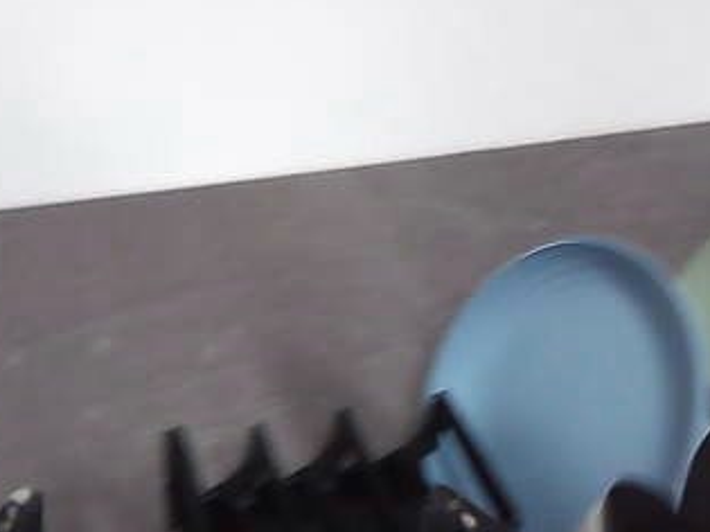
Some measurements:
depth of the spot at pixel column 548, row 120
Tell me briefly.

105.9 centimetres or so.

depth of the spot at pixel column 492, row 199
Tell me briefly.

93.6 centimetres or so.

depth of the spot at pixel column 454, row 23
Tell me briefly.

95.2 centimetres or so.

